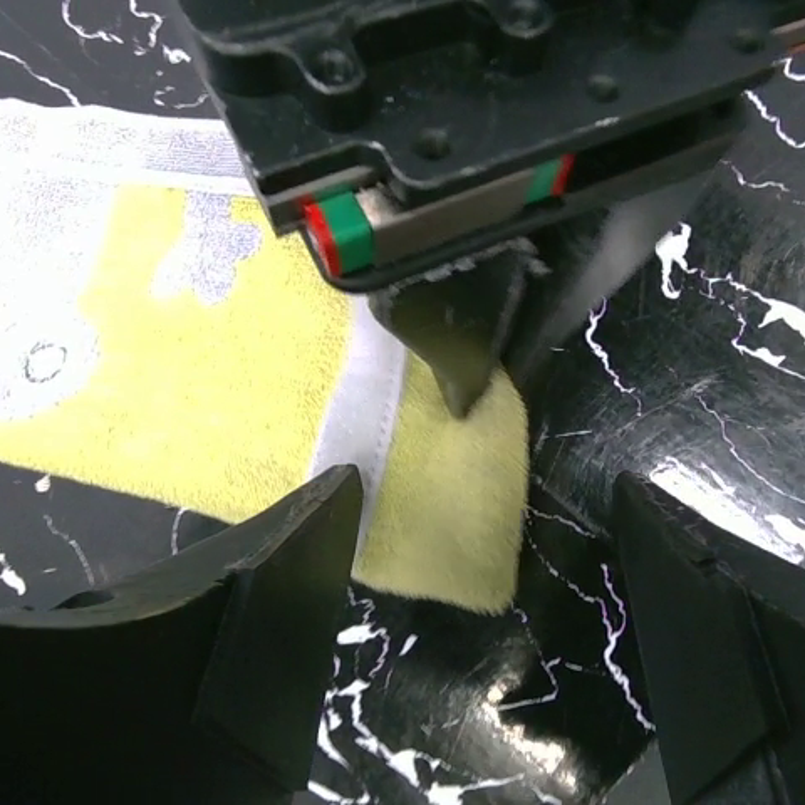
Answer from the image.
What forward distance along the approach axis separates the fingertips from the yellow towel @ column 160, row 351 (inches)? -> 2.9 in
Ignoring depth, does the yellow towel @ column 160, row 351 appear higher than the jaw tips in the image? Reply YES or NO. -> YES
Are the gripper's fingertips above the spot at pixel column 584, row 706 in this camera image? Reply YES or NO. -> YES
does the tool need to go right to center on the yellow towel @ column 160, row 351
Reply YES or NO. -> NO
